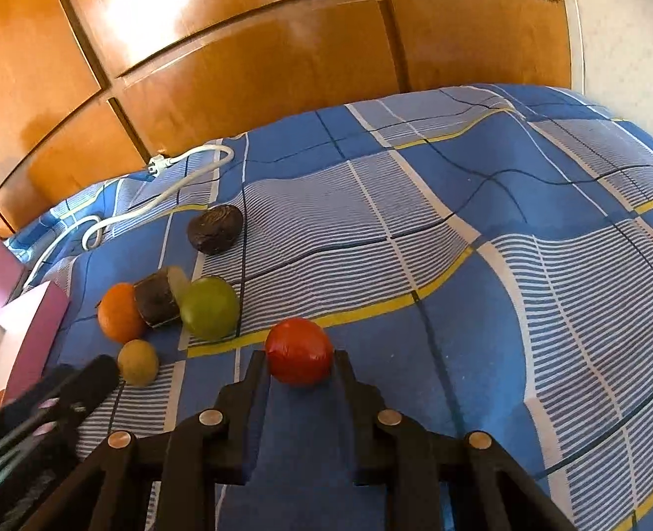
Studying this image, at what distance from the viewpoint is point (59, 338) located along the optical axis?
0.605 feet

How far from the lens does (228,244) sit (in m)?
0.207

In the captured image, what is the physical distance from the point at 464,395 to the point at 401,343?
0.120 feet

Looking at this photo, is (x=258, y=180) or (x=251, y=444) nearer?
(x=251, y=444)

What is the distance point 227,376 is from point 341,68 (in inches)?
15.04

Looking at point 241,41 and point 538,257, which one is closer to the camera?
point 538,257

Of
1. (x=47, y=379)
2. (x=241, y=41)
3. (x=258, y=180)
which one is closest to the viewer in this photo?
(x=47, y=379)

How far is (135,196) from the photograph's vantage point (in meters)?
0.328

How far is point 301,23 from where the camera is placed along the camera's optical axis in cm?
29.2

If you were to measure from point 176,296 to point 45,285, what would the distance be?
18.3 centimetres

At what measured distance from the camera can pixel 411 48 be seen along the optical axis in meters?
0.329

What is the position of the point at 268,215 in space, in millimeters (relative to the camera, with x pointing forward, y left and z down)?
(223, 43, -38)

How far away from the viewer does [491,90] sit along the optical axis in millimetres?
310

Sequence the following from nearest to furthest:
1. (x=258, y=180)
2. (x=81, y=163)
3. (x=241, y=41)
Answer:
(x=258, y=180)
(x=241, y=41)
(x=81, y=163)

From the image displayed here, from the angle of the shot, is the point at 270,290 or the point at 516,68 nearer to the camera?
the point at 270,290

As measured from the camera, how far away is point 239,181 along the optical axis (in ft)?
0.880

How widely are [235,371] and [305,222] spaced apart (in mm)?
110

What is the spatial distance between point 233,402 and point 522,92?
0.458m

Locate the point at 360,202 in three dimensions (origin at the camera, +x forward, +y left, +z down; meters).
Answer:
(0.207, -0.024, -0.043)

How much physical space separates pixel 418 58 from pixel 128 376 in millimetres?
470

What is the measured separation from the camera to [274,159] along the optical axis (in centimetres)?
28.2

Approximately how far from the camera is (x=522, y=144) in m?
0.212

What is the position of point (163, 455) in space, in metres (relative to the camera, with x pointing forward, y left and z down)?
(0.060, 0.042, 0.050)
